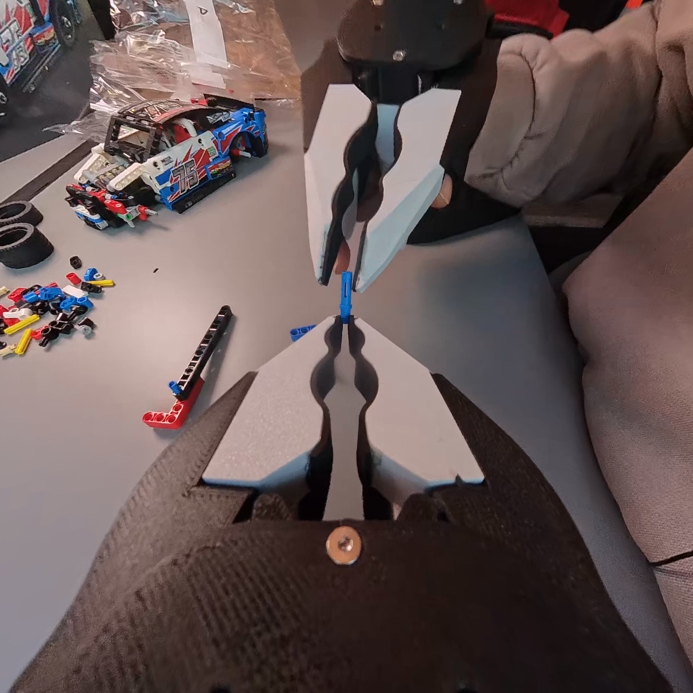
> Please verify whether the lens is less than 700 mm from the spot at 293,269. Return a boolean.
true
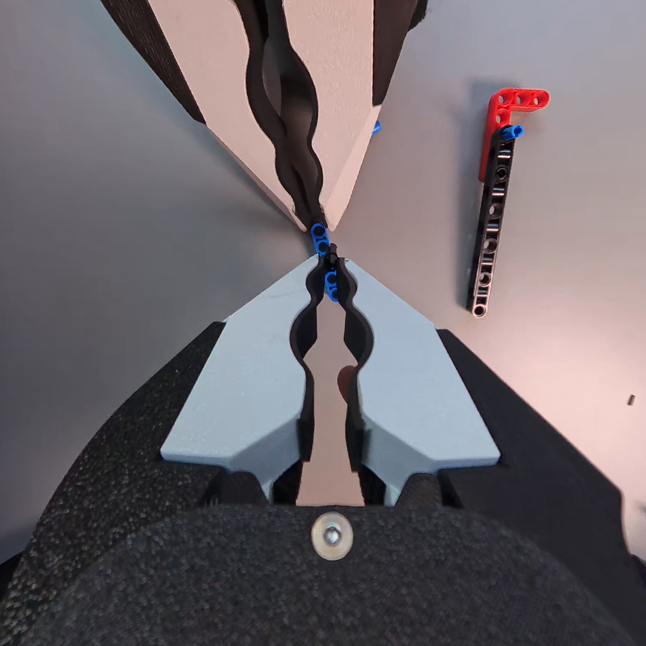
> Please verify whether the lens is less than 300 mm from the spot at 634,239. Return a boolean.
true
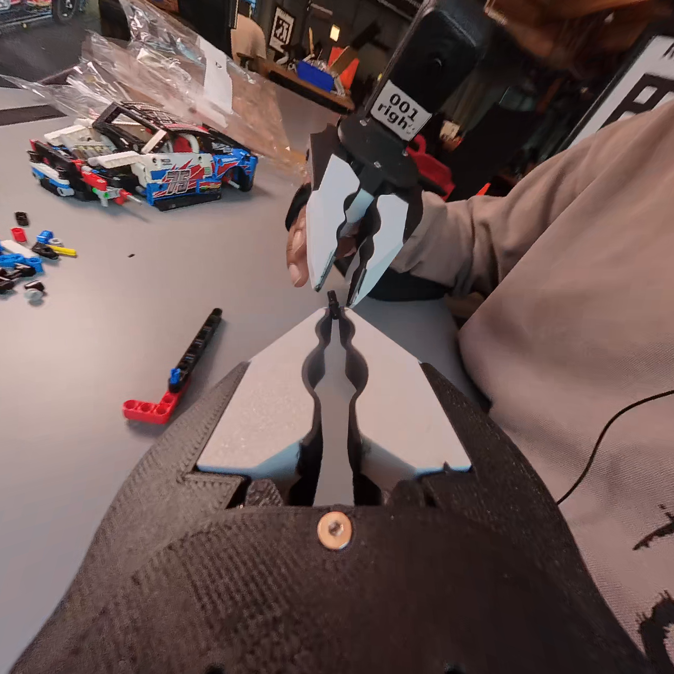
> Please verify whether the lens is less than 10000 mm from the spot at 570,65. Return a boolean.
true
